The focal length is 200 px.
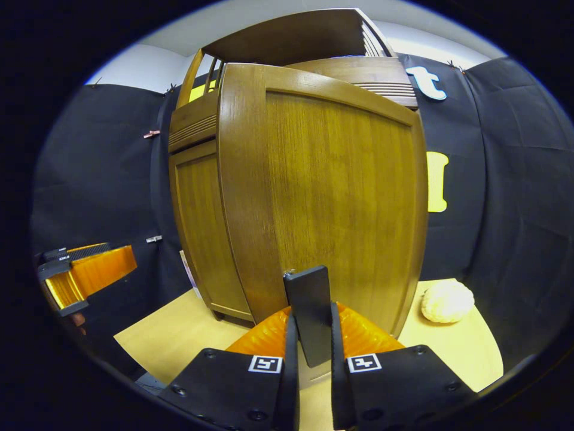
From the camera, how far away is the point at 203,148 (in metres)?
0.364

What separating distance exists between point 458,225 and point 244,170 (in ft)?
3.662

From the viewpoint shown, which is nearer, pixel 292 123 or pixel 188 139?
pixel 292 123

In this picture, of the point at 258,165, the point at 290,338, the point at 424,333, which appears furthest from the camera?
the point at 424,333

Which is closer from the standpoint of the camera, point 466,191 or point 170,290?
point 466,191

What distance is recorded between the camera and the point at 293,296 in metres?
0.120

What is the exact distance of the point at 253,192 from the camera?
13.0 centimetres

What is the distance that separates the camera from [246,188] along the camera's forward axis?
12.7 centimetres

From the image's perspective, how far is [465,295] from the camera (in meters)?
0.337

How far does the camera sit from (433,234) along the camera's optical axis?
2.553 ft

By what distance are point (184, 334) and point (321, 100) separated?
81.9 cm

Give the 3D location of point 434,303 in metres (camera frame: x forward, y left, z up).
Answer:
(0.388, -0.431, -0.301)

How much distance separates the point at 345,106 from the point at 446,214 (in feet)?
3.136

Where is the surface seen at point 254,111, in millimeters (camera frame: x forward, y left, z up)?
(120, 26, 86)

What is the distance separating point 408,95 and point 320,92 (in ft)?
0.652

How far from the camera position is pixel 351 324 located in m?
0.100

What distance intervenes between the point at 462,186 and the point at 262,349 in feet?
3.659

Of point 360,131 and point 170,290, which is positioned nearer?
point 360,131

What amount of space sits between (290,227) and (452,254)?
3.715 feet

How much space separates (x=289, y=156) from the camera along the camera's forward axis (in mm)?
146

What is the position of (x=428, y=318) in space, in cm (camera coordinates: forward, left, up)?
(38.1, -41.7, -35.8)

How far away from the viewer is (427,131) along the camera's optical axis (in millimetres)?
662

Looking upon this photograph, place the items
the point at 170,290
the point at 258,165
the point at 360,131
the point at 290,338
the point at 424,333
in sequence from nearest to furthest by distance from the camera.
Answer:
the point at 290,338
the point at 258,165
the point at 360,131
the point at 424,333
the point at 170,290
